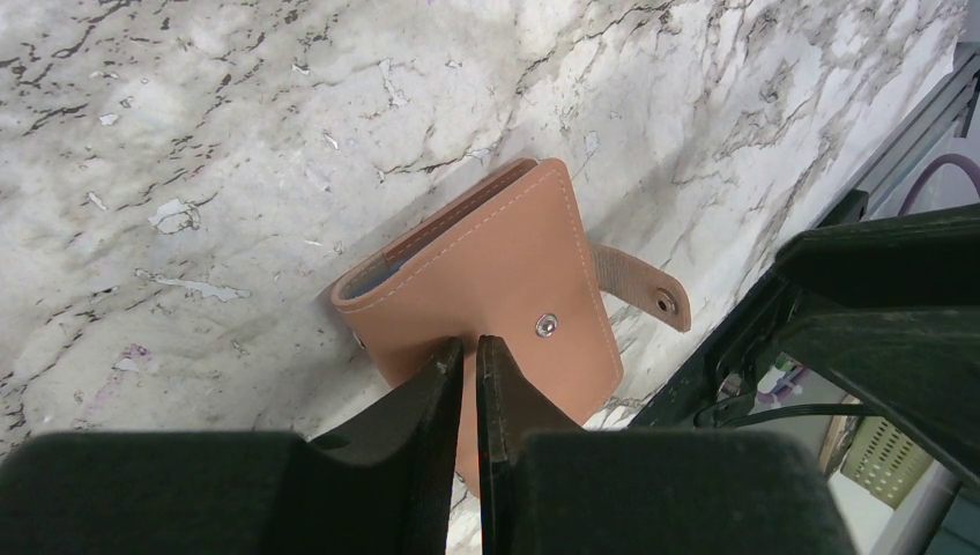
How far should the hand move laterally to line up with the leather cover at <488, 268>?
right: 0.2 in
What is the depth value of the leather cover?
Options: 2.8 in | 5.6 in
5.6 in
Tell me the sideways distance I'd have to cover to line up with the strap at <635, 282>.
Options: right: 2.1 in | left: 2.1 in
right: 2.1 in
